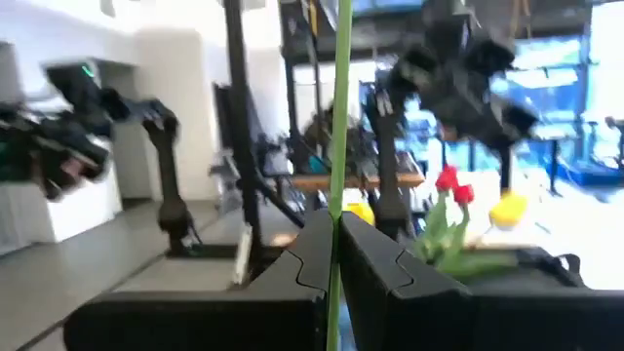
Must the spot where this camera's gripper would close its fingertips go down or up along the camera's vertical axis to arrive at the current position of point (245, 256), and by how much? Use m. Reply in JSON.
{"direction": "down", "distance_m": 0.198}

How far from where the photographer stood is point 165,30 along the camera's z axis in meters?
3.984

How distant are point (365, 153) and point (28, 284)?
3051 millimetres

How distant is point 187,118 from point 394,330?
451.5cm

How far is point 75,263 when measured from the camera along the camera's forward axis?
3.066 metres

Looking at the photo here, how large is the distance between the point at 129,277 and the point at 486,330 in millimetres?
3232

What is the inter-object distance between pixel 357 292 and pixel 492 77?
1.247 ft

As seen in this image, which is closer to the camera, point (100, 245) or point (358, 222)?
point (358, 222)

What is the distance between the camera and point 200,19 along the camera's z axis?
12.908ft

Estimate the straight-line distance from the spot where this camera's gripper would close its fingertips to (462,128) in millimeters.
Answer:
315

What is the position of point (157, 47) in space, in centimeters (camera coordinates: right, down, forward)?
(-195.1, -163.6, 403.0)

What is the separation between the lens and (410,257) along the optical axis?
0.236 ft

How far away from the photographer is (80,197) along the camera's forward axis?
3.905 m

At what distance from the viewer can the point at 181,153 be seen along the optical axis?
169.08 inches

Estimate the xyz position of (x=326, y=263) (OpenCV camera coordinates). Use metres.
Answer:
(0.003, 0.019, 0.070)

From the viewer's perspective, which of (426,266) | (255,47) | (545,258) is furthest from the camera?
(255,47)

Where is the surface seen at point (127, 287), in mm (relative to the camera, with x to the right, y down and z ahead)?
(-1485, 906, 2558)

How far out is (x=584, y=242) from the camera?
7.713 ft

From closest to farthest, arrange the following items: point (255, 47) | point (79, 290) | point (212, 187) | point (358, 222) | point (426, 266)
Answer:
1. point (426, 266)
2. point (358, 222)
3. point (79, 290)
4. point (255, 47)
5. point (212, 187)

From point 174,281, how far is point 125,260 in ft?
2.555

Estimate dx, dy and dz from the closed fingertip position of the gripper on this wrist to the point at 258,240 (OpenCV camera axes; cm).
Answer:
(-15.6, 16.5, 79.1)

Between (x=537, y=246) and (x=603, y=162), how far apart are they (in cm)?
402.9

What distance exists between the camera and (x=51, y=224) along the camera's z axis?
3.566m

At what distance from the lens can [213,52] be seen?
4.025 meters

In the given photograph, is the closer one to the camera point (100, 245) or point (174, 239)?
point (174, 239)

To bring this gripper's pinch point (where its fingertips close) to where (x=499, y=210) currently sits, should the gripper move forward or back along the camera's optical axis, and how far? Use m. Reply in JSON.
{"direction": "forward", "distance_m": 0.251}

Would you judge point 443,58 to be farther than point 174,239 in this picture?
No
